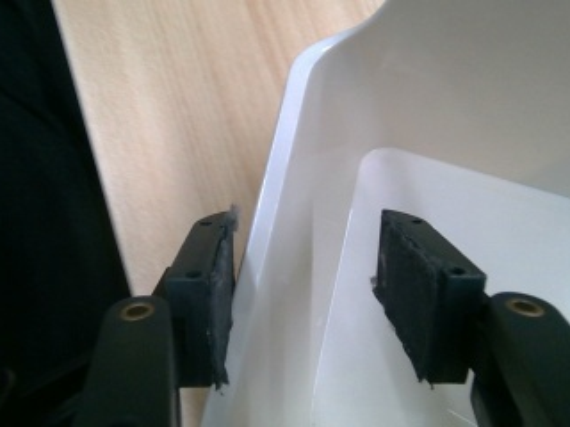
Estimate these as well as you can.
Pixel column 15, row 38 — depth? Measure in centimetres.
Its depth is about 16.7 centimetres.
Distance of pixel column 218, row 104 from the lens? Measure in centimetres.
The camera is 17.5 centimetres from pixel column 218, row 104.
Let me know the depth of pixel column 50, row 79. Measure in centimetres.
Approximately 16.6 centimetres.
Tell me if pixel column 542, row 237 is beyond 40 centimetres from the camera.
Nope.
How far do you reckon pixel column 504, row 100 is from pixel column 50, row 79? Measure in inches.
Somewhere around 7.1 inches.
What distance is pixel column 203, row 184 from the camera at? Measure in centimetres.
I'd estimate 16.6 centimetres.
